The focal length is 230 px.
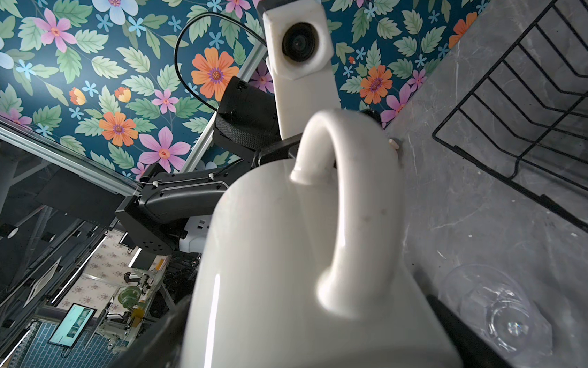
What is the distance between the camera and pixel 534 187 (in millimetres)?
304

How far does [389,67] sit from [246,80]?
0.402m

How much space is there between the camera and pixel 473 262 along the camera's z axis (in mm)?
329

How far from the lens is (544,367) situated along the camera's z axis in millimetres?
236

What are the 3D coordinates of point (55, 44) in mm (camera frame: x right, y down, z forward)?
(-540, -298, 558)

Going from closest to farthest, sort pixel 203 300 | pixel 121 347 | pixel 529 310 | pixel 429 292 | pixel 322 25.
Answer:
pixel 203 300, pixel 322 25, pixel 529 310, pixel 429 292, pixel 121 347

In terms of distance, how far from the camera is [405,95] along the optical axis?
26.99 inches

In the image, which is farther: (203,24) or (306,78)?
(203,24)

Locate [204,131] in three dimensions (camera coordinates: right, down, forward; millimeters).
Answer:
(-242, -136, 652)

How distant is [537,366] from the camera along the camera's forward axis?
24.0cm

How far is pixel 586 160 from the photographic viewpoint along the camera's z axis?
270 mm

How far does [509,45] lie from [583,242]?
38.6 centimetres

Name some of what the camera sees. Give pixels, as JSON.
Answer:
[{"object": "red-inside white mug", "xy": [212, 296]}]

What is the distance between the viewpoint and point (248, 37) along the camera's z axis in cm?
57.8

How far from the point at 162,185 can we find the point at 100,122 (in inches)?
18.08

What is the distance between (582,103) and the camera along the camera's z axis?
0.969 feet

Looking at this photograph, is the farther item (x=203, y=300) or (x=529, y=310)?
(x=529, y=310)

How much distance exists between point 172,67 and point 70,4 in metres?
0.216
